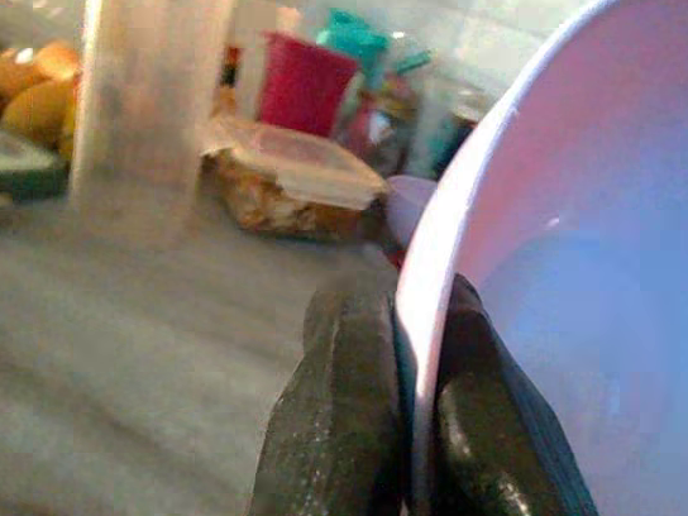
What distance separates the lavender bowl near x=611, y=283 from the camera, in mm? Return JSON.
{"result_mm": 130}

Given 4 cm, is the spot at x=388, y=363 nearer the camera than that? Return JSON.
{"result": false}

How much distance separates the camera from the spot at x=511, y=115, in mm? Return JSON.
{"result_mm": 68}

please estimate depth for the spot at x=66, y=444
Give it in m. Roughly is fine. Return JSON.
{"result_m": 0.21}

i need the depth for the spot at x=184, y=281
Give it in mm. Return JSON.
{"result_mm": 366}

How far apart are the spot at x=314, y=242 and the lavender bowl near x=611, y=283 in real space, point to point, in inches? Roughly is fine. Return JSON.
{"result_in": 16}

